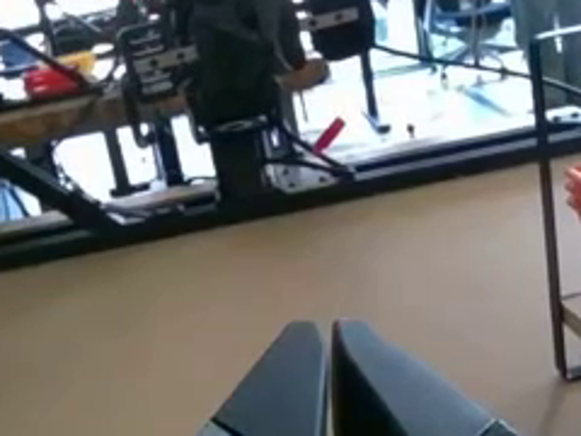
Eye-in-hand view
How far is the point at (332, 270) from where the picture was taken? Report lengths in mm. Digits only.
614
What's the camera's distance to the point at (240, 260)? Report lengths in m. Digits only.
0.667
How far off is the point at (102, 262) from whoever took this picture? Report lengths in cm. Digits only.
71.7
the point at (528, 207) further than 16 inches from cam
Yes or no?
Yes
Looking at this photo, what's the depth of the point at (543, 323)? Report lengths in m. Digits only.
0.485
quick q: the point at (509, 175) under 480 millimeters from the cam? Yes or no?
No
